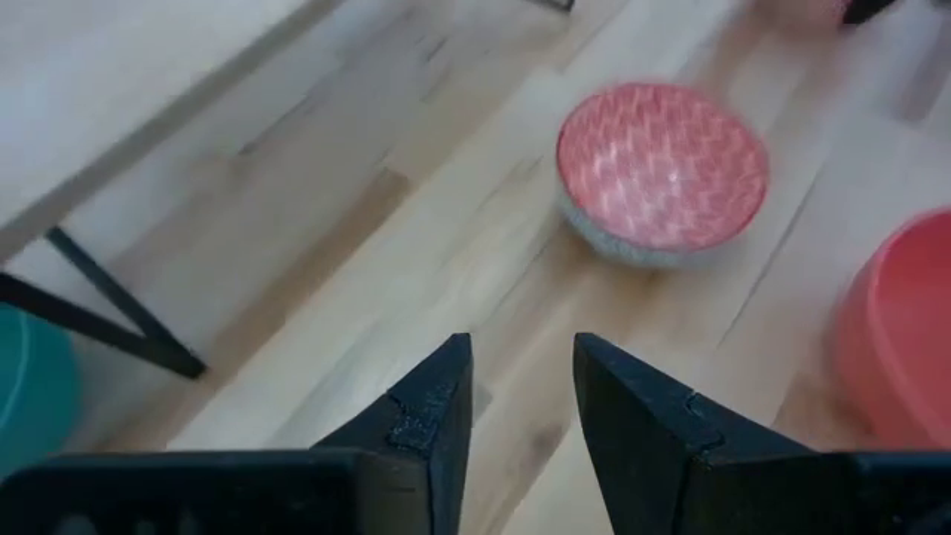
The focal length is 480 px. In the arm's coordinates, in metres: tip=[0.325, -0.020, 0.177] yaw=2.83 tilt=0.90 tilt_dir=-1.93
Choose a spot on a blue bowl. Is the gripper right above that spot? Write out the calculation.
Blue bowl: pixel (37, 361)
Where the gripper would land: (482, 479)
Offset right in the image ≈ -0.225 m
Offset up in the image ≈ 0.047 m
Image right, in the arm's axes = (cos(yaw), sin(yaw)) = (cos(2.83), sin(2.83)) = (-0.952, 0.307)
Image up, in the arm's axes = (-sin(yaw), cos(yaw)) = (-0.307, -0.952)
Move = offset right × image right + offset up × image up = -0.225 × (-0.952, 0.307) + 0.047 × (-0.307, -0.952) = (0.200, -0.114) m
Goal = tip + move = (0.325, -0.020) + (0.200, -0.114) = (0.525, -0.134) m
Distance to move = √(0.200² + (-0.114)²) = 0.230 m
Lined up (within 0.02 m)? 0.230 ≥ 0.02, so no
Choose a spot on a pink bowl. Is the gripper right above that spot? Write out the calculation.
Pink bowl: pixel (907, 290)
Where the gripper would land: (482, 479)
Offset right in the image ≈ 0.250 m
Offset up in the image ≈ 0.096 m
Image right, in the arm's axes = (cos(yaw), sin(yaw)) = (cos(2.83), sin(2.83)) = (-0.952, 0.307)
Image up, in the arm's axes = (-sin(yaw), cos(yaw)) = (-0.307, -0.952)
Move = offset right × image right + offset up × image up = 0.250 × (-0.952, 0.307) + 0.096 × (-0.307, -0.952) = (-0.267, -0.015) m
Goal = tip + move = (0.325, -0.020) + (-0.267, -0.015) = (0.058, -0.035) m
Distance to move = √((-0.267)² + (-0.015)²) = 0.267 m
Lined up (within 0.02 m)? 0.267 ≥ 0.02, so no
